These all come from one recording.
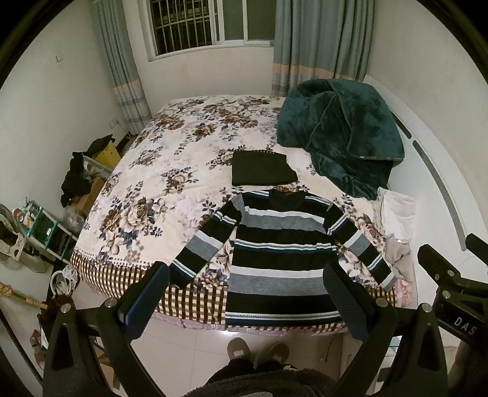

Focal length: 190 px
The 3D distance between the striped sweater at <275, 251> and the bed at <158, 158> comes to 89.8 centimeters.
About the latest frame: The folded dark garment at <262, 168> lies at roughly 100.7 centimeters from the camera.
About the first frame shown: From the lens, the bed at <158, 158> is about 110.1 centimeters away.
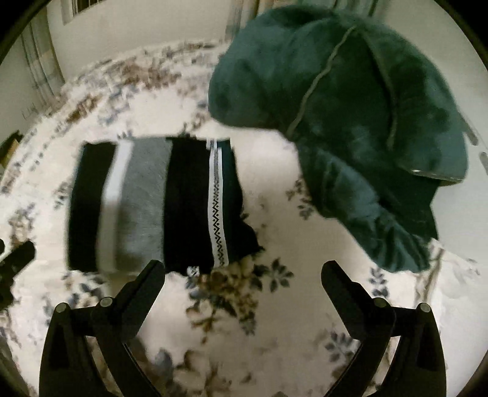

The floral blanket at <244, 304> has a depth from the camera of 23.5 centimeters.
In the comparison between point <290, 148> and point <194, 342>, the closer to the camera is point <194, 342>.
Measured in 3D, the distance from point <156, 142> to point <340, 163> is 36.5 centimeters.
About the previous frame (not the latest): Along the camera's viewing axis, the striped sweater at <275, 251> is 79.7 centimeters out.
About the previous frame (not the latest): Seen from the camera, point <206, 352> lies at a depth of 93.6 centimeters.
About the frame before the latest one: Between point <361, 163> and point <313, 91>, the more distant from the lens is point <313, 91>.
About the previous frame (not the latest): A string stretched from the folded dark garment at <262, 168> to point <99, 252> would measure 99.7 centimeters.
